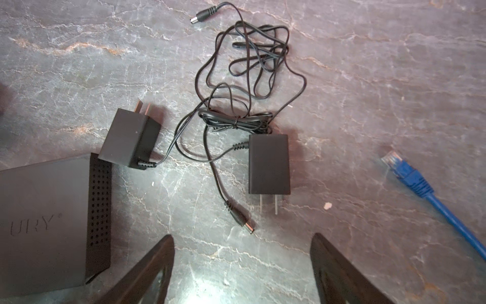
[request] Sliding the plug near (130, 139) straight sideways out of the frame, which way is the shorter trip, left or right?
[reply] left
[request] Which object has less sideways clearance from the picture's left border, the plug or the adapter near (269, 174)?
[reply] the plug
